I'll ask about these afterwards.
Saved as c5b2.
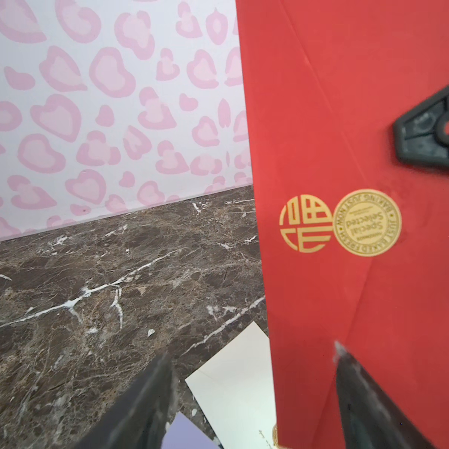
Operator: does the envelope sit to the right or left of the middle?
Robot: Right
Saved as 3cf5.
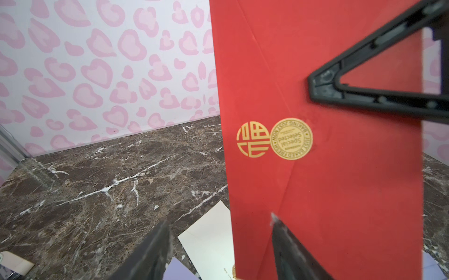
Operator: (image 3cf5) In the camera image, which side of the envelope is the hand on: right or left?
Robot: Left
